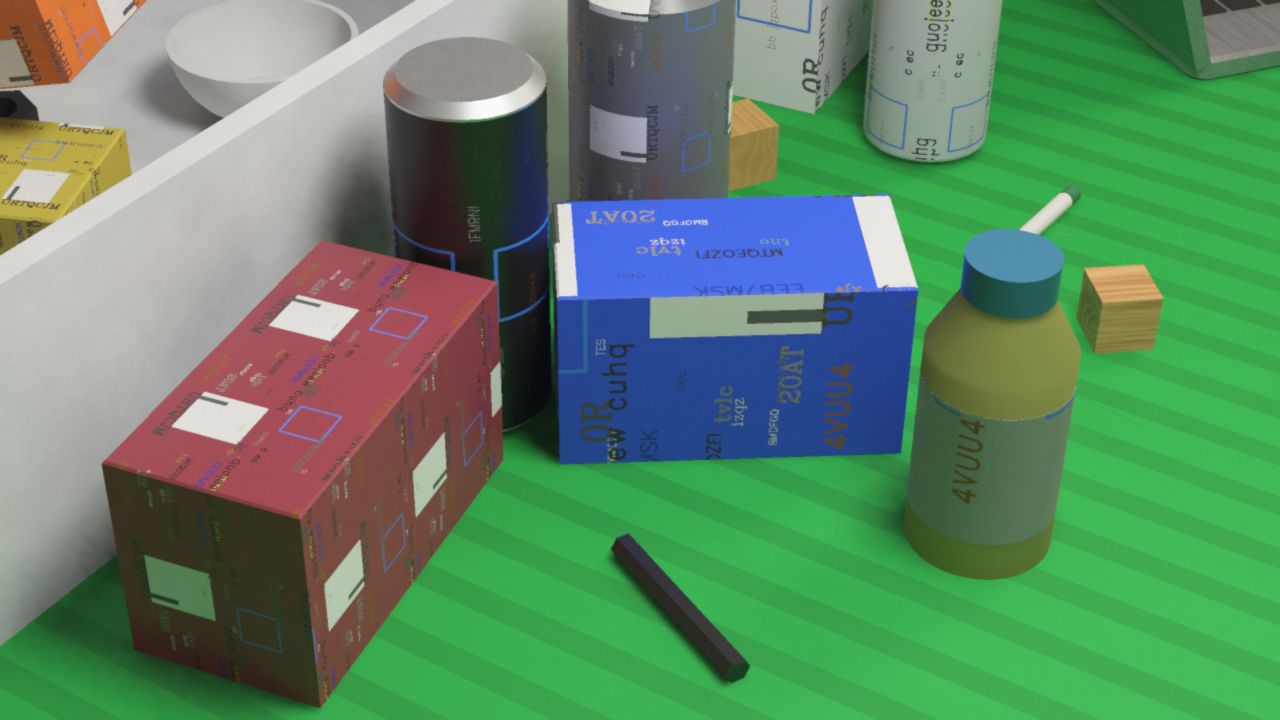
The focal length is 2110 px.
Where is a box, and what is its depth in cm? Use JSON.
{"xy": [308, 470], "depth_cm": 60.8}
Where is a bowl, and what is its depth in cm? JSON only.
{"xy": [252, 47], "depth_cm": 94.7}
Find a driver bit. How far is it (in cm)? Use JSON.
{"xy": [681, 608], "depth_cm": 66.1}
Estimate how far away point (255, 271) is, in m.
0.71
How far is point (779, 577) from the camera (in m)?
0.69
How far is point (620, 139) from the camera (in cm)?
75.2
